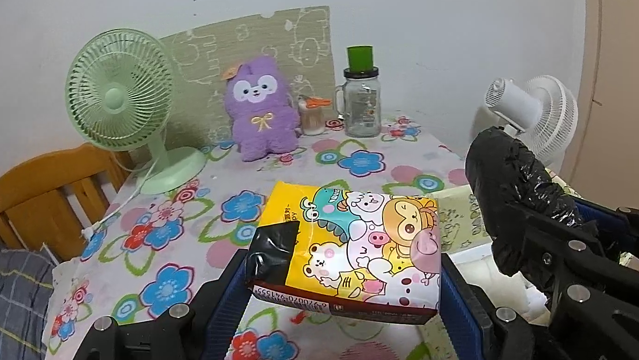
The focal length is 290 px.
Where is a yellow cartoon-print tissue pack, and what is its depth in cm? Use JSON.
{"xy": [335, 251], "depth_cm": 10.5}
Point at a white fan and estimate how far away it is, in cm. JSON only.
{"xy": [539, 110], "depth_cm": 63.3}
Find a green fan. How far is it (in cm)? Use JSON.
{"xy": [119, 83], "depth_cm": 33.3}
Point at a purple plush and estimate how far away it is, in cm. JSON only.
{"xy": [256, 102], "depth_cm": 53.5}
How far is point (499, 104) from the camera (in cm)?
64.5
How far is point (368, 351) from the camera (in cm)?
22.7
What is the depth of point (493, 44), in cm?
71.8
